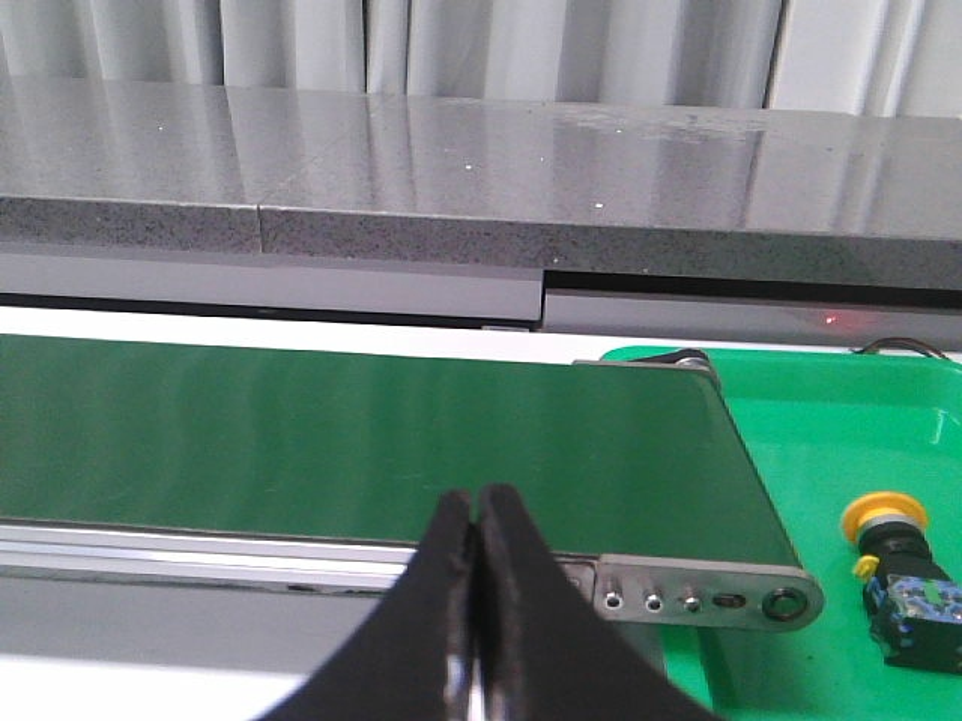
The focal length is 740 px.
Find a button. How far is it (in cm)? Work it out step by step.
Position in the image: (902, 564)
Edges: (884, 492), (932, 670)
Span in pixels = √((932 - 884)² + (670 - 492)²) = 184 px
True span ≈ 8.2 cm
Distance = focal length × true span / span in pixels = 740 × 8.2 / 184 = 33.0 cm
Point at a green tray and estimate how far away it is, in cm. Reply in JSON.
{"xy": [780, 406], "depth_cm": 50.1}
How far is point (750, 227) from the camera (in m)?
0.557
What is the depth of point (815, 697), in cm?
29.9
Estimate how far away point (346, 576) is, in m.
0.276
